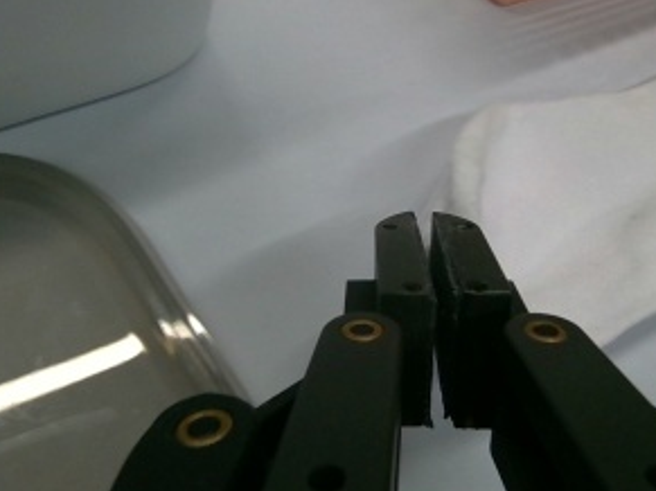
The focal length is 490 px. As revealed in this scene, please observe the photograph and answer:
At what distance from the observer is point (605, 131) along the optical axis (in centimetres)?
16.5

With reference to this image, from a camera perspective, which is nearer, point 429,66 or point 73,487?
point 73,487

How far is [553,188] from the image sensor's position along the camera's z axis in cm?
14.8

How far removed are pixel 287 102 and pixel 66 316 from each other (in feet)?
0.270

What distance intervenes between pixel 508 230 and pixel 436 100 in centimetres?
5.5

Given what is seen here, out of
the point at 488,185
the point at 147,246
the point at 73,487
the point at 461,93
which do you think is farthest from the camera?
the point at 461,93

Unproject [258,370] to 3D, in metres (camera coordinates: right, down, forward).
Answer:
(-0.015, 0.028, 0.109)

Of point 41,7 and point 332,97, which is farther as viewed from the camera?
point 332,97

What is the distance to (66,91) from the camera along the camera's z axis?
4.82 inches

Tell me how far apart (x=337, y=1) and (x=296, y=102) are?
0.173ft

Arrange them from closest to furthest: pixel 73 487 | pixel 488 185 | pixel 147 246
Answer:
pixel 73 487, pixel 147 246, pixel 488 185

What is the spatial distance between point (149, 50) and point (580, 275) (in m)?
0.129

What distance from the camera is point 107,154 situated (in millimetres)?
127

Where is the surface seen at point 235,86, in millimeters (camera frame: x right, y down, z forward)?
(-27, -46, 146)

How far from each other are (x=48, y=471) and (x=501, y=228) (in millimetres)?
115

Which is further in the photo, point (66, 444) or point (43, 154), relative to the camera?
point (43, 154)

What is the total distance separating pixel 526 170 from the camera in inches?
5.83

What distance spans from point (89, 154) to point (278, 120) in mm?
50

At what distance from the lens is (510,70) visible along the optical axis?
0.177m

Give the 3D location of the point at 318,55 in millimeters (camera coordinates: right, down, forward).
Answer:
(-3, -62, 159)

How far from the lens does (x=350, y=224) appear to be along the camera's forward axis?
0.433ft

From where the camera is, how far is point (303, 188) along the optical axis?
13.4cm

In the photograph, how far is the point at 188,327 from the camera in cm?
10.9
